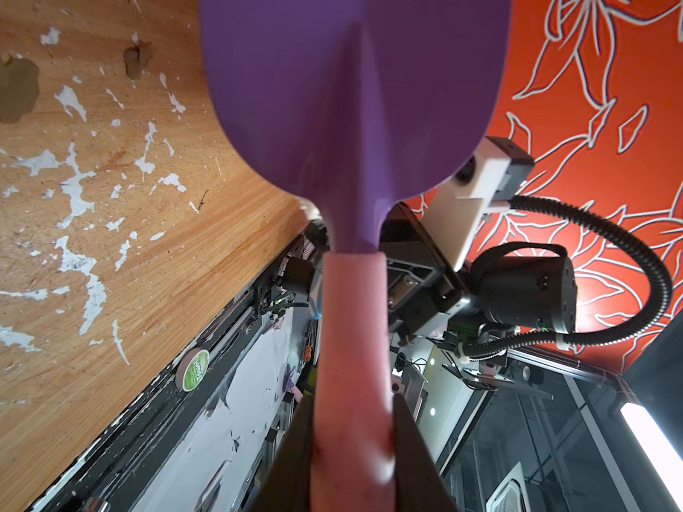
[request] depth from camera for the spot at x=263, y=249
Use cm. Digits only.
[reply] 46.6
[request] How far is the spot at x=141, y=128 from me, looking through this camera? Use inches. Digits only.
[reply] 8.4
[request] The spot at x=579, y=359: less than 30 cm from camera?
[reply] no
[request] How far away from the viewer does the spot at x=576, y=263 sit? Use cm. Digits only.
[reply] 70.5
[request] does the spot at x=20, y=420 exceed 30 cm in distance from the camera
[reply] no
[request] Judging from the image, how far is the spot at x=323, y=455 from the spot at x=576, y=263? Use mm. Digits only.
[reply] 869
